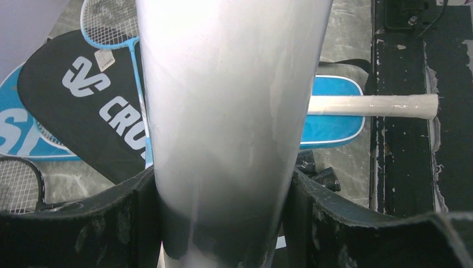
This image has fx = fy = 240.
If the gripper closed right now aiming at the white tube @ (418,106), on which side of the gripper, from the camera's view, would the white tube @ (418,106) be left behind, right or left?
Right.
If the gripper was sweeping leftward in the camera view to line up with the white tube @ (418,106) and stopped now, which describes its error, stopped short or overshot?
Overshot.
